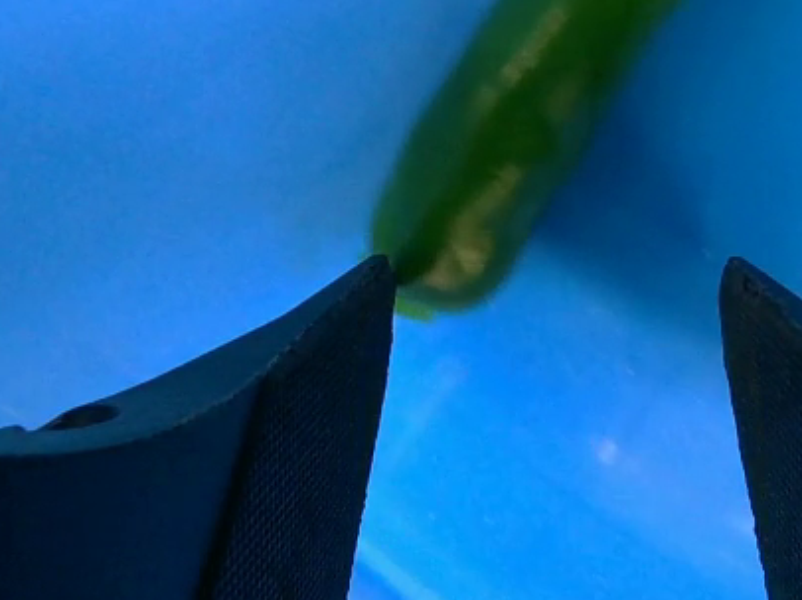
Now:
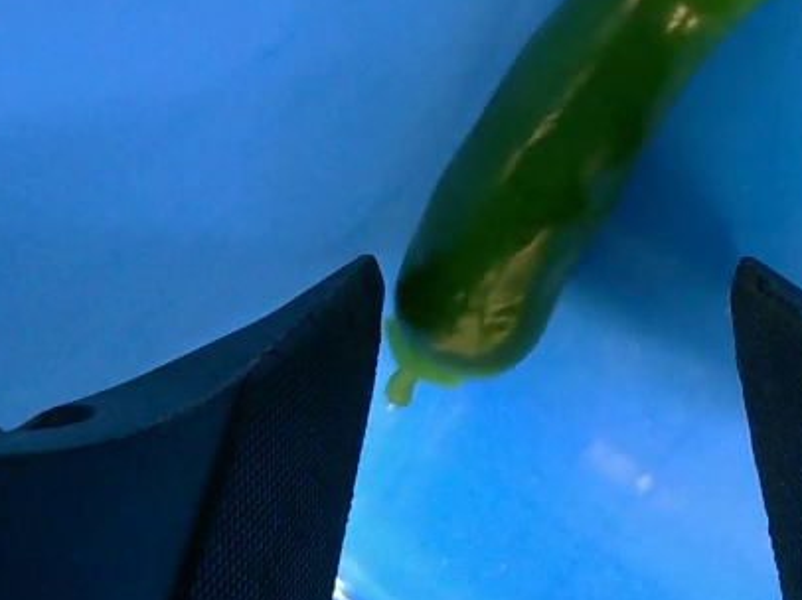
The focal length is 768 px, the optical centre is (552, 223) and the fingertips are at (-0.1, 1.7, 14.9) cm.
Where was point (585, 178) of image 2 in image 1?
[555, 121]
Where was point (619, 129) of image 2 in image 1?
[588, 75]
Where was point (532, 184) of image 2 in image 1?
[507, 121]
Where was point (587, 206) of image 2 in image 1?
[557, 148]
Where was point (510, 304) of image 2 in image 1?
[481, 241]
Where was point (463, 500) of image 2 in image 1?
[450, 456]
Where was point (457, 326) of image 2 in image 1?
[430, 262]
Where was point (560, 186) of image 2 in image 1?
[533, 123]
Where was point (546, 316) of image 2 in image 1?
[515, 254]
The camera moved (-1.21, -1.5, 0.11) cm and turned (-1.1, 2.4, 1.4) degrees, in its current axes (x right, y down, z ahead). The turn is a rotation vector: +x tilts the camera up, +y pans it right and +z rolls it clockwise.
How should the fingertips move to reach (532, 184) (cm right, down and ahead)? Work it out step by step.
Same point in image 1: (507, 121)
Lens distortion: small
Corrected for the turn = (507, 121) rotated by (1.1, -2.4, -1.4) degrees = (472, 107)
Shift in y = 107 - 184 = -77 px
Pixels from centre = 107 - 223 = -116 px
Depth = (focal length · move down - pixels from centre · move ahead) / shift = (768 · (-1.5) - (-116) · 0.11) / (-77) = (-1152 - (-12.76)) / (-77) = -1139.24 / (-77) = 14.8 cm
Right of the camera = (x - centre x) · depth / focal length = (532 - 552) · 14.8 / 768 = -0.4 cm
Down from the camera = (y - centre y) · depth / focal length = (184 - 223) · 14.8 / 768 = -0.8 cm
From the fingertips = (right, down, depth) - fingertips = (-0.4, -0.8, 14.8) - (-0.1, 1.7, 14.9) = (-0.3, -2.5, -0.1) cm
Between the fingers? no
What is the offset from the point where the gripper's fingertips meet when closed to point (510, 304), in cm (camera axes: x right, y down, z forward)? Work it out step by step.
Same point in image 1: (481, 241)
Lens distortion: small
Corrected for the turn = (481, 241) rotated by (1.1, -2.4, -1.4) degrees = (449, 228)
Shift in y = 228 - 304 = -76 px
Pixels from centre = 228 - 223 = 5 px
Depth = (focal length · move down - pixels from centre · move ahead) / shift = (768 · (-1.5) - 5 · 0.11) / (-76) = (-1152 - 0.55) / (-76) = -1152.55 / (-76) = 15.2 cm
Right of the camera = (x - centre x) · depth / focal length = (510 - 552) · 15.2 / 768 = -0.8 cm
Down from the camera = (y - centre y) · depth / focal length = (304 - 223) · 15.2 / 768 = 1.6 cm
From the fingertips = (right, down, depth) - fingertips = (-0.8, 1.6, 15.2) - (-0.1, 1.7, 14.9) = (-0.7, -0.1, 0.3) cm
Between the fingers? yes
